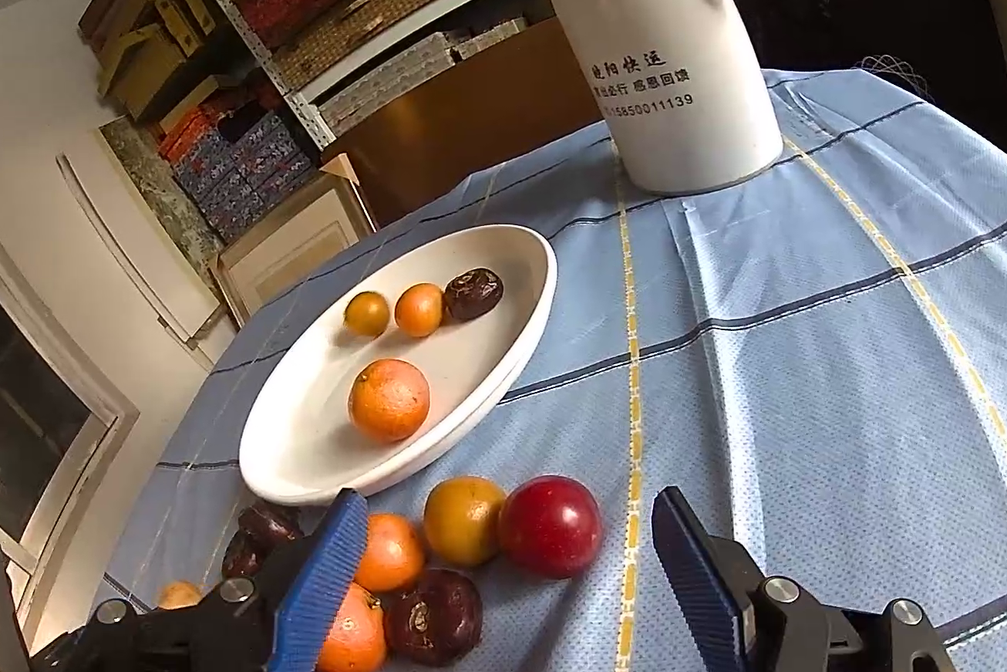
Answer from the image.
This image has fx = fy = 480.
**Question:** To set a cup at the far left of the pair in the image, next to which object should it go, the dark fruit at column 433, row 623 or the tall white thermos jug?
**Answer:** the dark fruit

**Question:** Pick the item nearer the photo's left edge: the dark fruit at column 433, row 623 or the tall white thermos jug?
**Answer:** the dark fruit

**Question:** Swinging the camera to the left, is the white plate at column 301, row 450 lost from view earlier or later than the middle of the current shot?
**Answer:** later

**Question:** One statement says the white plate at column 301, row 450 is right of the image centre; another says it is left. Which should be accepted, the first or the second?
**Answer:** the second

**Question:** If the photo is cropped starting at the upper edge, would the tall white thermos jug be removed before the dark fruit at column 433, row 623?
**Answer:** yes

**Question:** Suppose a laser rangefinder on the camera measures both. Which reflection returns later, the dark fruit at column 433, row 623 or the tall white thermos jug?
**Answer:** the tall white thermos jug

